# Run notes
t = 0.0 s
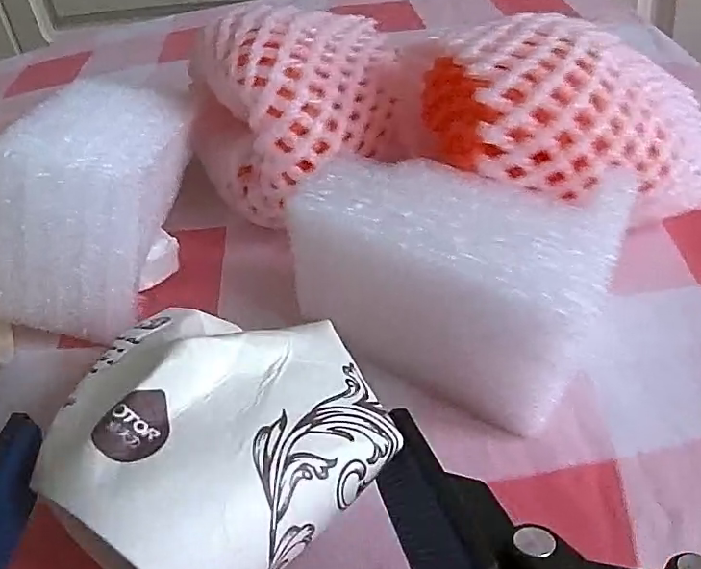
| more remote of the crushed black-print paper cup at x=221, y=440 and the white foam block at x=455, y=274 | the white foam block |
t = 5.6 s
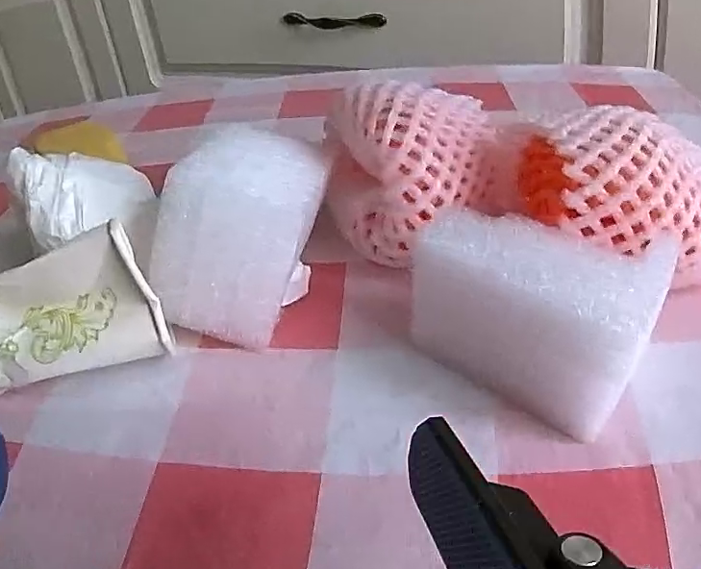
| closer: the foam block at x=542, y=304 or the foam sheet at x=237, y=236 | the foam block |
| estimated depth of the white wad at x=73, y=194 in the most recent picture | 0.229 m |
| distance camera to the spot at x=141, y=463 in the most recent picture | 0.192 m |
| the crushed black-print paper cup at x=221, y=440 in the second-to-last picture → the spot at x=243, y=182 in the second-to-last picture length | 0.127 m |
